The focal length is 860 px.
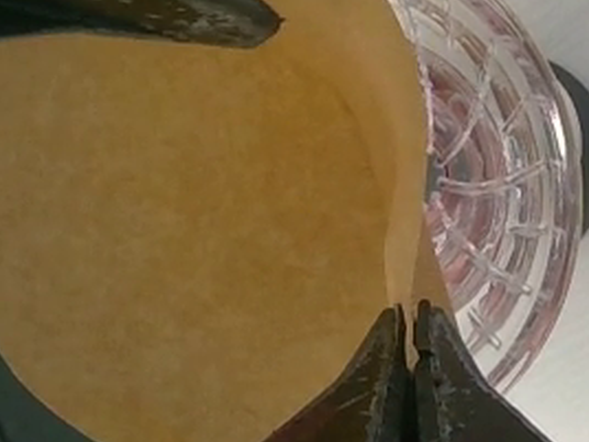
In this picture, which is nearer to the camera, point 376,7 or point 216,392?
point 376,7

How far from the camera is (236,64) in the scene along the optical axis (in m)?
0.148

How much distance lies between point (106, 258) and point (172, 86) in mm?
32

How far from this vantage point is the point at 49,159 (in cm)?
15.9

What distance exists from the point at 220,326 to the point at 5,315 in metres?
0.039

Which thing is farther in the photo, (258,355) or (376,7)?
(258,355)

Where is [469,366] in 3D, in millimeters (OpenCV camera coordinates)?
(22, 18, 108)

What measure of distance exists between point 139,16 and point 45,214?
52mm

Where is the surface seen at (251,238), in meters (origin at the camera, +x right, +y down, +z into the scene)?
(-0.007, 0.003, 0.151)

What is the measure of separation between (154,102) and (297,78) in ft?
0.085

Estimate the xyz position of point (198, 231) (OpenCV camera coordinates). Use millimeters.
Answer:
(-16, 2, 154)

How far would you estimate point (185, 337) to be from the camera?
0.506 ft

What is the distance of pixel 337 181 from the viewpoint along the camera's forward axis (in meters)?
0.145

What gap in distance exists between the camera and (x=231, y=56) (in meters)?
0.148

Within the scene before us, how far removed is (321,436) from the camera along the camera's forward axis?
8.9cm

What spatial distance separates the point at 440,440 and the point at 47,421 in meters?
0.405

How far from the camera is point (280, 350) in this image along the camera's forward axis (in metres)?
0.150

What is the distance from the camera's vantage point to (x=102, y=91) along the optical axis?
0.510 feet

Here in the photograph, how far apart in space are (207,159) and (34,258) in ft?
0.117

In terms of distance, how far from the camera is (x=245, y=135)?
5.88 inches
